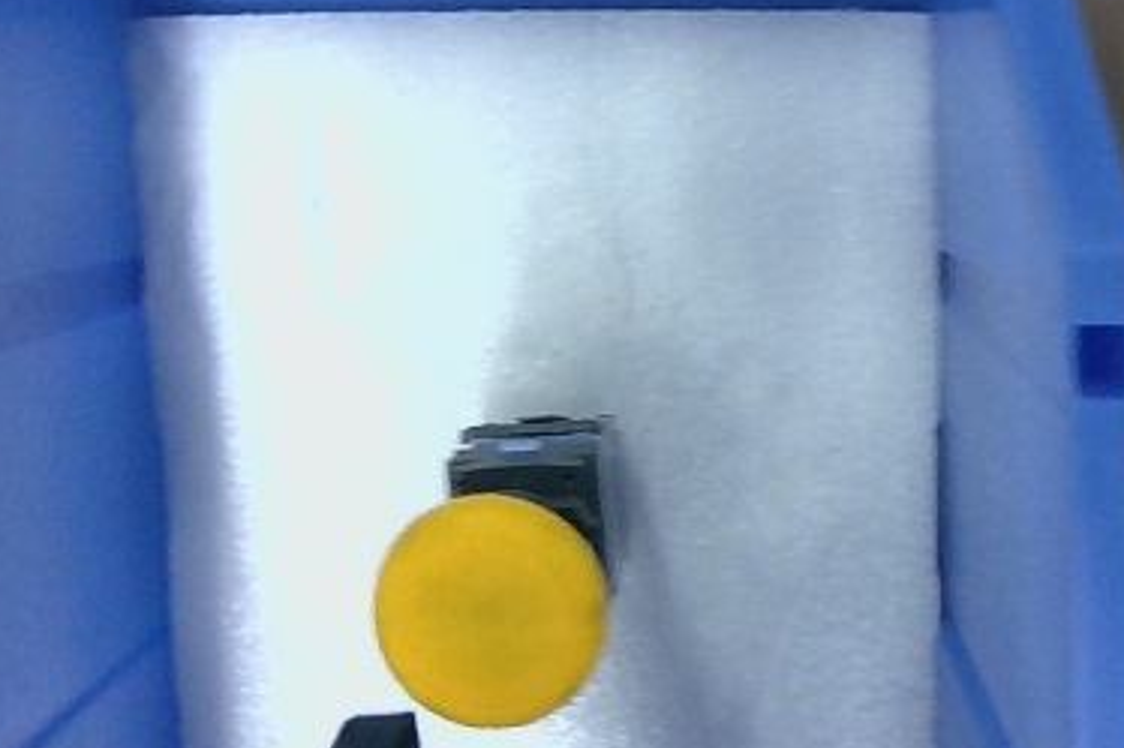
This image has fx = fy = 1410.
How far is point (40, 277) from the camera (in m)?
0.26
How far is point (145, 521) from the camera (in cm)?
29.7
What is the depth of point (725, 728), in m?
0.31
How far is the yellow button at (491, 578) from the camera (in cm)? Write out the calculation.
Real span ≈ 3.7 cm
Opposite edges: (491, 497), (491, 725)
Span in the image = 725 - 497 = 228 px
Distance from the camera = focal length × real span / span in the image = 1410 × 3.7 / 228 = 22.9 cm
